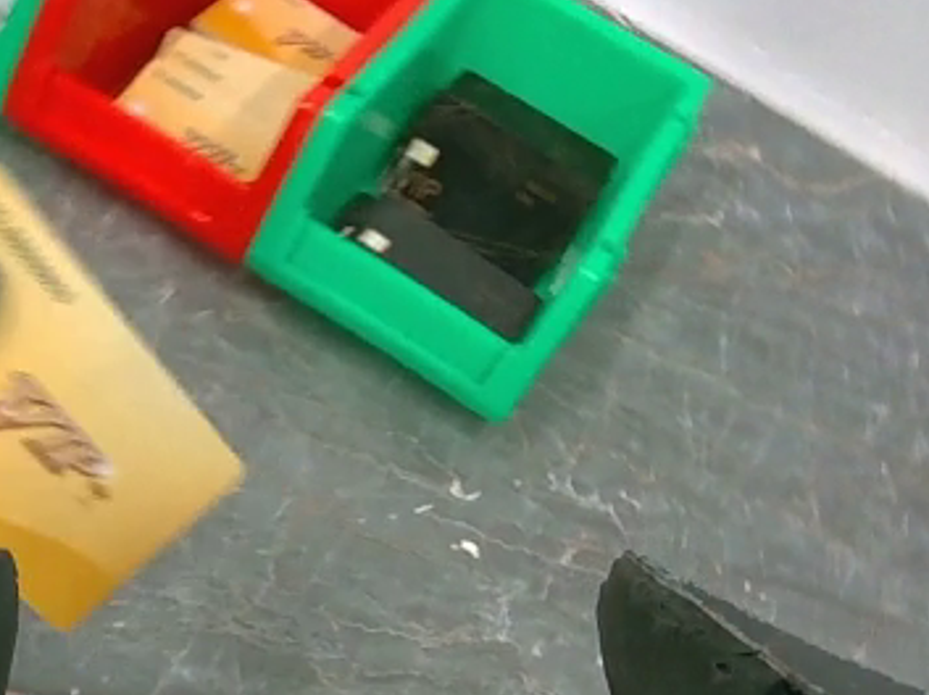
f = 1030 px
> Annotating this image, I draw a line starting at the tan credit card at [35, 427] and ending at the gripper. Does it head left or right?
right
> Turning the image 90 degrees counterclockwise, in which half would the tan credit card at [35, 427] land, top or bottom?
bottom
